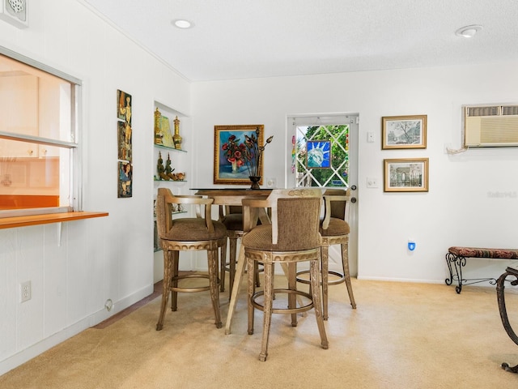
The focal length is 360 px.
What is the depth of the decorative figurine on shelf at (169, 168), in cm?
420.7
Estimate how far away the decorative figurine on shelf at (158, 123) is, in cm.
391.2
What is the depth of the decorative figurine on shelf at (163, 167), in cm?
407.0
